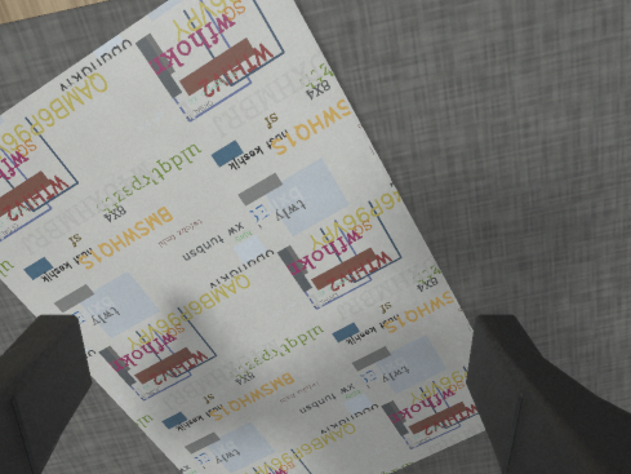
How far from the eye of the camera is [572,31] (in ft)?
0.530

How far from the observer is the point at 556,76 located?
16.6 centimetres

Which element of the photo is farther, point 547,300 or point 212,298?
point 547,300

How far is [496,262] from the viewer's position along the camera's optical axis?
0.191 metres

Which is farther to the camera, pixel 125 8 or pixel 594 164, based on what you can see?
pixel 594 164

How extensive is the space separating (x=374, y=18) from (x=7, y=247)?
0.139m

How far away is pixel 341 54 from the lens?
0.162 m

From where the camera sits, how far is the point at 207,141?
0.155 metres

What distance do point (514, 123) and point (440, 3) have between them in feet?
0.153

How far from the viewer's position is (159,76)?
147 mm

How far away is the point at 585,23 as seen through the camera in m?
0.161

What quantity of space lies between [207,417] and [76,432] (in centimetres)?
6.5

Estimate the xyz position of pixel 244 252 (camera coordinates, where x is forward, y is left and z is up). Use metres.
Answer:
(0.169, 0.024, -0.005)

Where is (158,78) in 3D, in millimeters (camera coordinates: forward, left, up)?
(147, 46, 46)

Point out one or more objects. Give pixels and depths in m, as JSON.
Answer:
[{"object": "book", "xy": [231, 252], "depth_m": 0.169}]

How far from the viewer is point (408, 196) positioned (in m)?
0.180

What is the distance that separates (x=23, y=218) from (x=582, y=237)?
19.4 centimetres

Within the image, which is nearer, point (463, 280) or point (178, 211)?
point (178, 211)
